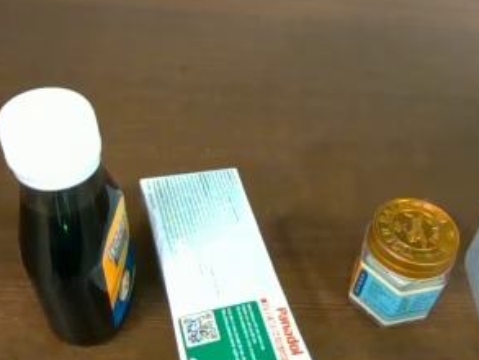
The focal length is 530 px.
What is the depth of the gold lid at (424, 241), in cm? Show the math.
Physical span ≈ 3.8 cm
Endpoints: (372, 224), (457, 252)
Span in pixels = √((457 − 372)² + (252 − 224)²) = 89 px
Distance from the camera = focal length × physical span ÷ span in pixels = 530 × 3.8 ÷ 89 = 22.6 cm
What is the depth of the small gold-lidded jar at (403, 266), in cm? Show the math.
Physical span ≈ 6.0 cm
Endpoints: (385, 324), (424, 202)
Span in pixels = √((424 − 385)² + (324 − 202)²) = 128 px
Distance from the camera = focal length × physical span ÷ span in pixels = 530 × 6.0 ÷ 128 = 24.8 cm
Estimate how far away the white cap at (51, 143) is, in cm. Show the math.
Physical span ≈ 3.4 cm
Endpoints: (36, 88), (63, 188)
Span in pixels = √((63 − 36)² + (188 − 88)²) = 104 px
Distance from the camera = focal length × physical span ÷ span in pixels = 530 × 3.4 ÷ 104 = 17.3 cm
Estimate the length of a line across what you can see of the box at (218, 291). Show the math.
Physical span ≈ 4.7 cm
Endpoints: (169, 302), (276, 279)
Span in pixels = √((276 − 169)² + (302 − 279)²) = 109 px
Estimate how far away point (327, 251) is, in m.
0.285
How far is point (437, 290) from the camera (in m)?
0.239
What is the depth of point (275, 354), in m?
0.212
